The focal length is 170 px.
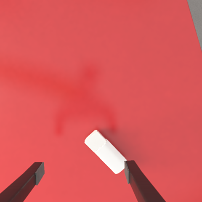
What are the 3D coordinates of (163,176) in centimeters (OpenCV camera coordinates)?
(8.4, 10.2, 23.9)

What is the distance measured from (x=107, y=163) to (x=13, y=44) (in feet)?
0.597

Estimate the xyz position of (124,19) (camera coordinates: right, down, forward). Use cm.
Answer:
(2.8, -9.6, 20.5)

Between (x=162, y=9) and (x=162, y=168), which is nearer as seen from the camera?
(x=162, y=9)

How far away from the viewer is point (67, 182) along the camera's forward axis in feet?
0.761

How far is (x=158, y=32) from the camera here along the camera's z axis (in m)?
0.210

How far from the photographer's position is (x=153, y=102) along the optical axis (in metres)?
0.223

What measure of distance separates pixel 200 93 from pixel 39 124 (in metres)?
0.209

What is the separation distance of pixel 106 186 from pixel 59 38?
201 millimetres

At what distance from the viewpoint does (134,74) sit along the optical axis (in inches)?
8.49

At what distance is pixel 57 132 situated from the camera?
221mm

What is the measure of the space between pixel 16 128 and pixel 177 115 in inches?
8.10

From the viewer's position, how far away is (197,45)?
215 mm

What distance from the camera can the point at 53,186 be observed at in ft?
0.760

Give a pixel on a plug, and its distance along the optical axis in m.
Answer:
(105, 151), 0.212 m

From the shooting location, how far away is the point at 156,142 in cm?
23.1
